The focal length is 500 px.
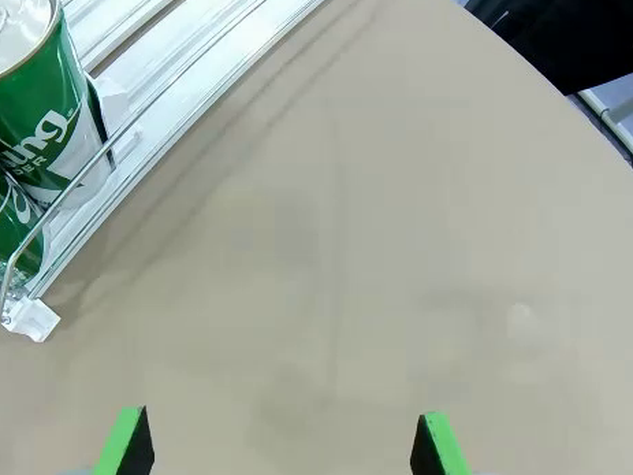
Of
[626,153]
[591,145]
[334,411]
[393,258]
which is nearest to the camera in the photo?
[334,411]

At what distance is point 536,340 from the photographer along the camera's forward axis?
302 mm

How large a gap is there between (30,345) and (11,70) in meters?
0.164

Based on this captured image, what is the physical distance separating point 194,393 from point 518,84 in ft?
1.051

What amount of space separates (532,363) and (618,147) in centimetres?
174.7

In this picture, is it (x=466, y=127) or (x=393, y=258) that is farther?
(x=466, y=127)

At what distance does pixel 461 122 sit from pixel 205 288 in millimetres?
205

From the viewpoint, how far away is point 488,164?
1.062ft

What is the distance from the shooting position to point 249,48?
0.977ft

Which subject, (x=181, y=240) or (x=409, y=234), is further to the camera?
(x=409, y=234)

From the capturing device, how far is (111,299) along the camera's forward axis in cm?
24.6

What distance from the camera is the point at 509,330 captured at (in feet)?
0.978

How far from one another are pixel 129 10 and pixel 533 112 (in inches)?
11.80

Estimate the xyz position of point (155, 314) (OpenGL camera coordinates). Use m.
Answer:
(-0.086, -0.040, -0.250)

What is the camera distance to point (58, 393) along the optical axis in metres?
0.227

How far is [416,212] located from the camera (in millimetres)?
300

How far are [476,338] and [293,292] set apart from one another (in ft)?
0.391

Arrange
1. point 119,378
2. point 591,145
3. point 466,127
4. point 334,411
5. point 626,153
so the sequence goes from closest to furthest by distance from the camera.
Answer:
point 119,378 < point 334,411 < point 466,127 < point 591,145 < point 626,153

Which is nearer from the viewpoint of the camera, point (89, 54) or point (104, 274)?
point (104, 274)

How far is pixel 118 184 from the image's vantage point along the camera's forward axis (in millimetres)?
259

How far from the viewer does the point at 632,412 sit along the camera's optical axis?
1.024 ft

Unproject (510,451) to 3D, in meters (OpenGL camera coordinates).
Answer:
(0.128, -0.134, -0.280)

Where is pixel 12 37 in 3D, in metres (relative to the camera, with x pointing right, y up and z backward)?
(-0.094, 0.067, -0.127)
